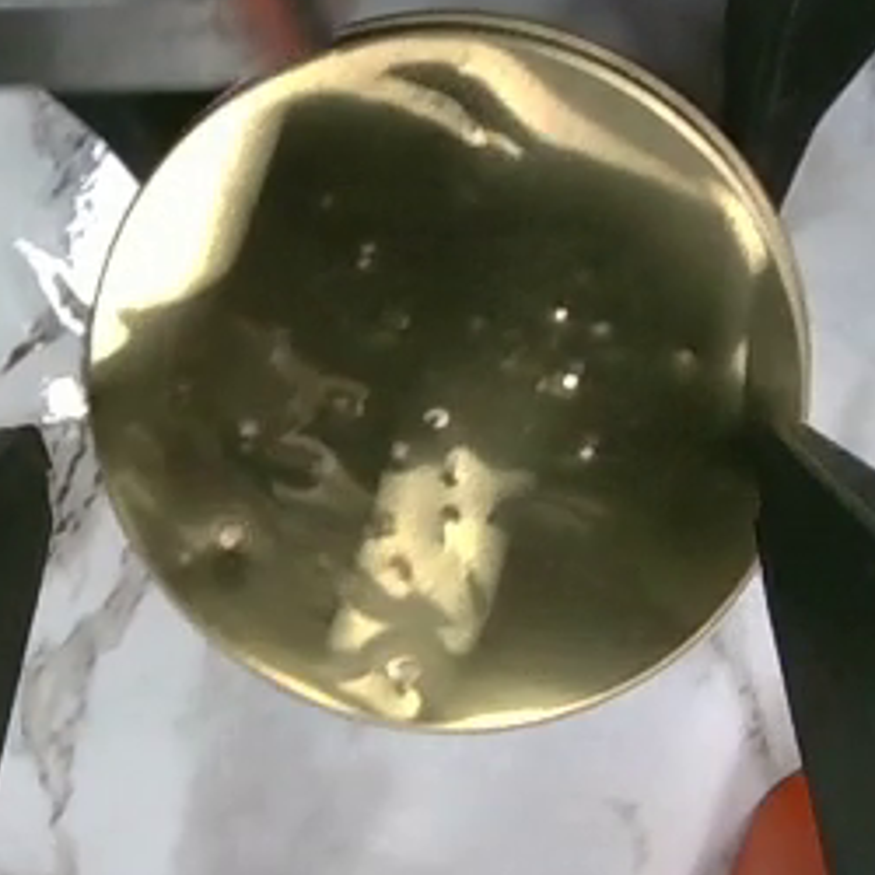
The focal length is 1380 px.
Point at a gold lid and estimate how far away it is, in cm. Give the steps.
Position in the image: (449, 309)
Opposite edges: (336, 709), (551, 32)
Span in the image = √((551 − 336)² + (709 − 32)²) = 710 px
True span ≈ 8.1 cm
Depth = focal length × true span ÷ span in the image = 1380 × 8.1 ÷ 710 = 15.7 cm
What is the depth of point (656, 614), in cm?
15.6
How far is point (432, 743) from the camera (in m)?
0.235
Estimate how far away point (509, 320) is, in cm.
15.2
